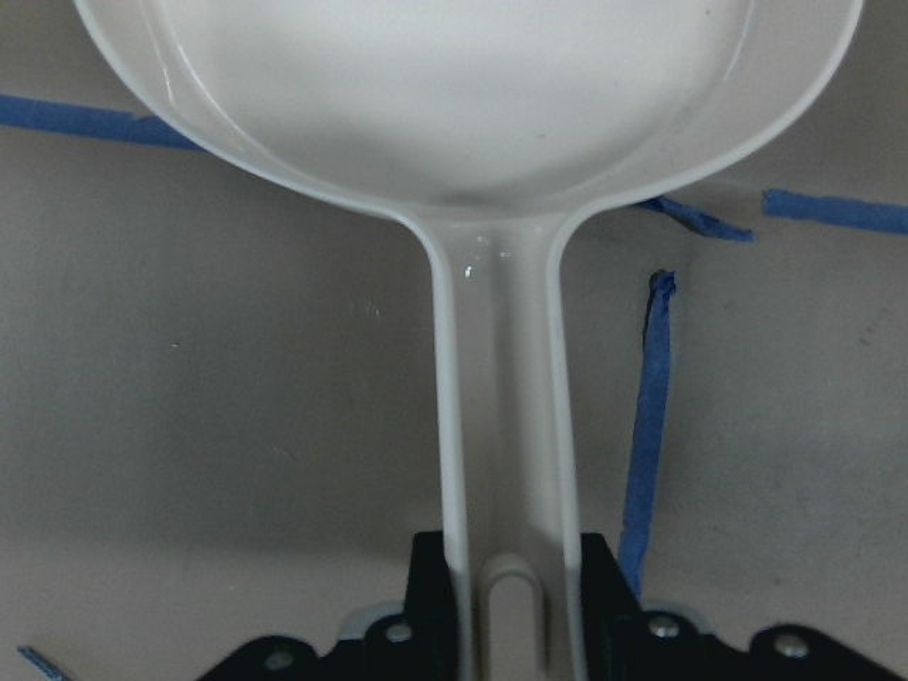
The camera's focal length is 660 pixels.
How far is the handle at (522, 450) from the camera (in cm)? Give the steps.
True size ≈ 2.9 cm
Opposite edges: (442, 455), (572, 448)
Apparent size = √((572 − 442)² + (455 − 448)²) = 130 px
Depth = focal length × true size ÷ apparent size = 660 × 2.9 ÷ 130 = 14.7 cm
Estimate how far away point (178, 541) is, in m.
0.220
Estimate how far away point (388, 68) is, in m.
0.210
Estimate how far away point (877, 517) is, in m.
0.231
